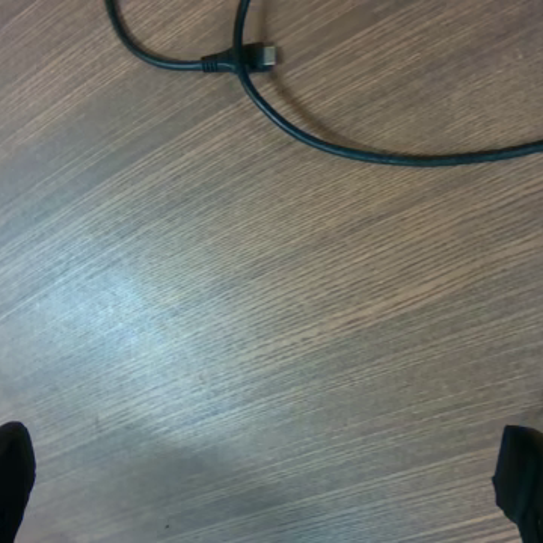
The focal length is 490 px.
**To aim straight at the small plug, how far up or down in the gripper's frame should the gripper travel?**
6.3 centimetres up

**I'd like the distance from the camera to the small plug.**
~28.5 centimetres

**can u tell if the small plug is left or right of gripper**
left

